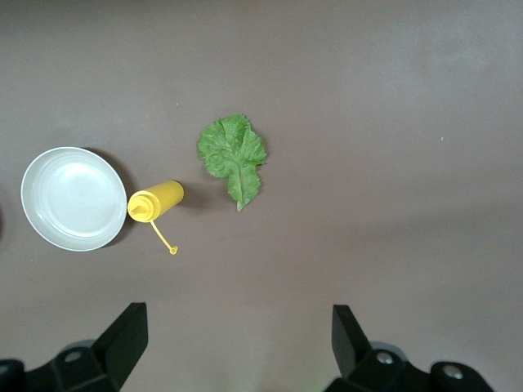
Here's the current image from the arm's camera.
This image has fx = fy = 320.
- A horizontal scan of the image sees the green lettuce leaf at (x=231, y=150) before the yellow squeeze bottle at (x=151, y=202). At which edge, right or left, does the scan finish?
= left
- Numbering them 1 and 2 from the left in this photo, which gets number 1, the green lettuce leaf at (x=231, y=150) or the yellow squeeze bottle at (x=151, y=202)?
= the yellow squeeze bottle
